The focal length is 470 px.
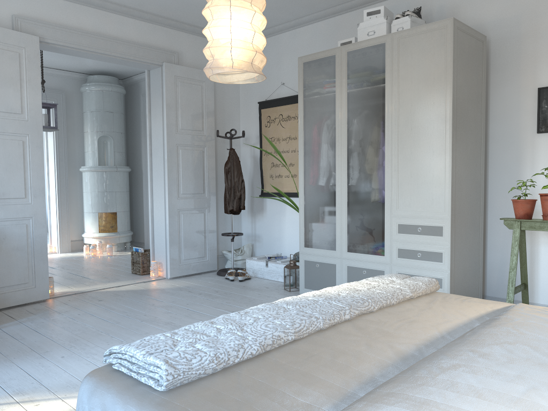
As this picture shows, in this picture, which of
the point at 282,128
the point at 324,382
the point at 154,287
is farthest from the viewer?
the point at 282,128

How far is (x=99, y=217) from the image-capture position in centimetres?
730

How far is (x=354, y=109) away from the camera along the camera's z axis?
23.2 ft

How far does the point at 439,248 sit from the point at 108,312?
265cm

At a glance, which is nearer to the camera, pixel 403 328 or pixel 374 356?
pixel 374 356

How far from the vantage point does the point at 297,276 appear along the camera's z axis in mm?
4588

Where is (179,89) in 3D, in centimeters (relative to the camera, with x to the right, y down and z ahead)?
(-104, -137, 521)

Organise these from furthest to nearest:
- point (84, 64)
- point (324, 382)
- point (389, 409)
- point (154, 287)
point (84, 64), point (154, 287), point (324, 382), point (389, 409)

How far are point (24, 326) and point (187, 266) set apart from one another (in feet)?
6.73

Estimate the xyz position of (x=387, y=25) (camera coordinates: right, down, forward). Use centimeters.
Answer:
(91, -151, 381)

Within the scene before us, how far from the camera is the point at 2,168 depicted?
394cm

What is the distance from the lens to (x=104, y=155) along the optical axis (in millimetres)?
7418

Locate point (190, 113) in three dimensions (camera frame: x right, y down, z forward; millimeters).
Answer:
(-934, -1134, 5328)

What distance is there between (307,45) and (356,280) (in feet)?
8.80

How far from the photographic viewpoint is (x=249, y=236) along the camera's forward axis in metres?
5.95

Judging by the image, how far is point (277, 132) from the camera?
5.48 meters

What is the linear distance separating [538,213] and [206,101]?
11.8 feet

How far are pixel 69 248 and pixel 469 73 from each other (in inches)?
248

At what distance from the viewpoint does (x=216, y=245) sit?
18.6ft

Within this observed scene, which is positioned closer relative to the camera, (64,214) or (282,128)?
(282,128)

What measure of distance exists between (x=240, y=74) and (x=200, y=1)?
7.91 feet

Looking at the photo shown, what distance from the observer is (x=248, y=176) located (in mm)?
5917
